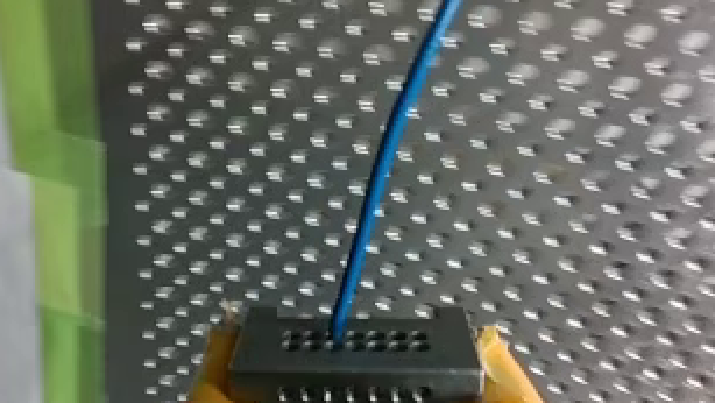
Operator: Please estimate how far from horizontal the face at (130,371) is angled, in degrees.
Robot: 0°
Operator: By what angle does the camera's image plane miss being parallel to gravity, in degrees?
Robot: 64°
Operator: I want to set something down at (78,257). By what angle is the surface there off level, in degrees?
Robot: 1°
